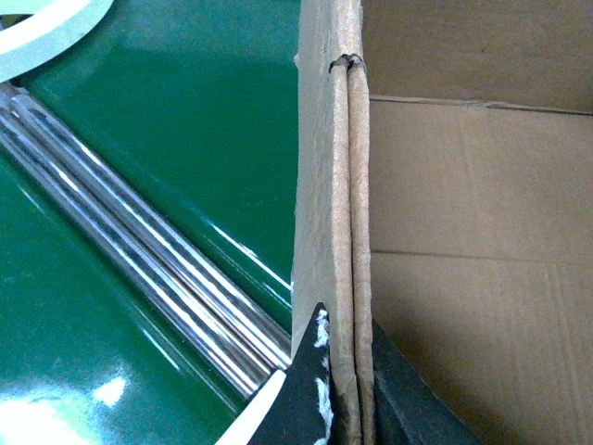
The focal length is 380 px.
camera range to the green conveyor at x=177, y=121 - 45.4 cm
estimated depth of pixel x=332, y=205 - 8.2 cm
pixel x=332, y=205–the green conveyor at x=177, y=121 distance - 42.5 cm
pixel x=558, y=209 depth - 30.0 cm
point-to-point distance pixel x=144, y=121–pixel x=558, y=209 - 44.3 cm
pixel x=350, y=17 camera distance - 9.7 cm
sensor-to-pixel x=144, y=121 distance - 45.4 cm
